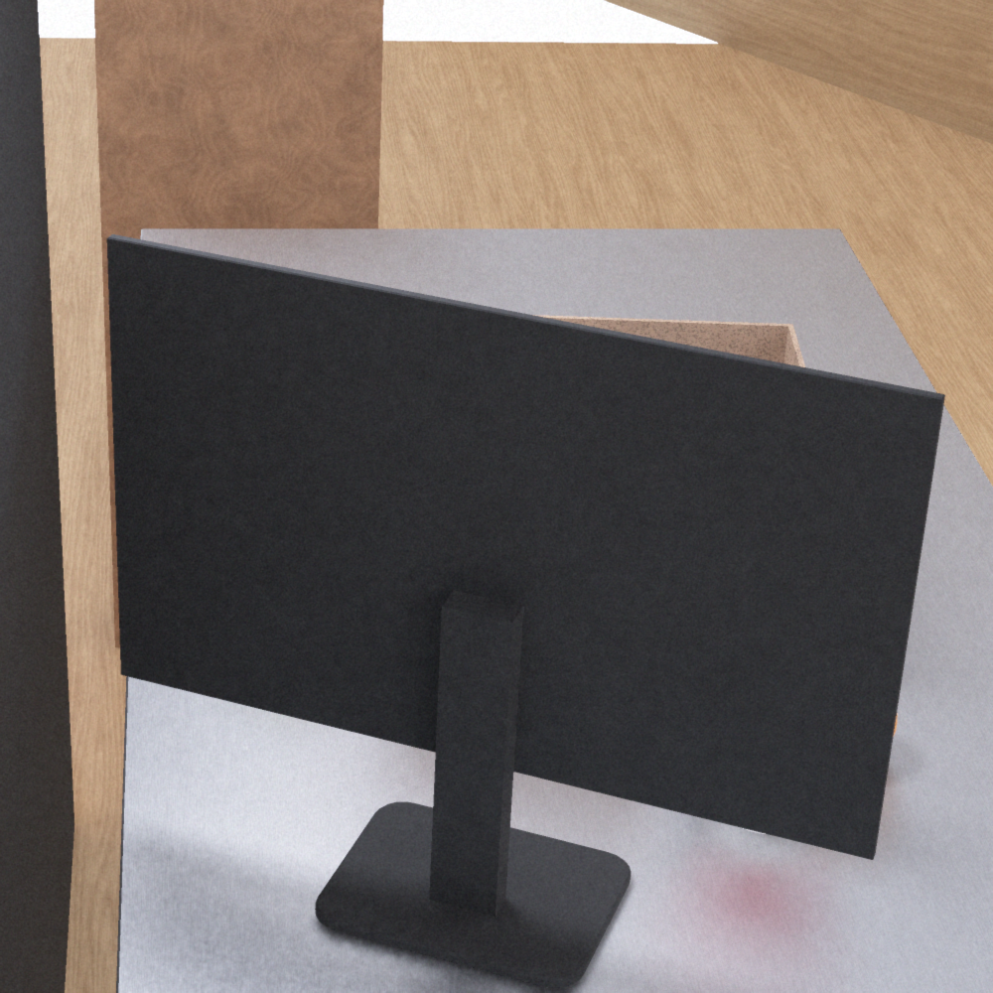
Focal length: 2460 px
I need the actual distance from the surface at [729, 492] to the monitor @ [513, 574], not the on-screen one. roughly 0.6 ft
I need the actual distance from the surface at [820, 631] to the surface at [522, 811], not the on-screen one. roughly 1.4 ft
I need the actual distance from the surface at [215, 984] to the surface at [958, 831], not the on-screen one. roughly 2.1 ft
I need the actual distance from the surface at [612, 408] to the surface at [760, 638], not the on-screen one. roughly 0.7 ft
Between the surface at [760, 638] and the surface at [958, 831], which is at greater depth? the surface at [958, 831]
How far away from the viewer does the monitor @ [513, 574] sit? roughly 5.9 ft
